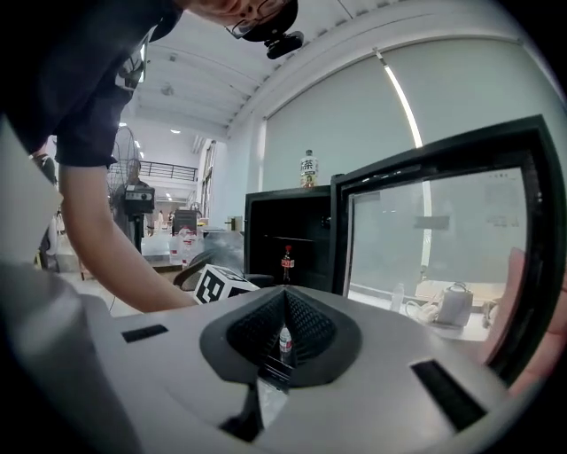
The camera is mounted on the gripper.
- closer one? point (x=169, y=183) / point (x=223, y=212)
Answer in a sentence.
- It's point (x=223, y=212).
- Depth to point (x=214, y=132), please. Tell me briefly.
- 7.5 ft, roughly.
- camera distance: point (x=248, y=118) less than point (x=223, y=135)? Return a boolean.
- true
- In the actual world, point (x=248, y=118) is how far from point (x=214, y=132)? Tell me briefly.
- Best guess: 3.2 ft.
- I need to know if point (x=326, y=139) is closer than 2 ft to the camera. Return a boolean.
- false
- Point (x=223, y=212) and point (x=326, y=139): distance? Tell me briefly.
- Somewhere around 7.0 ft.
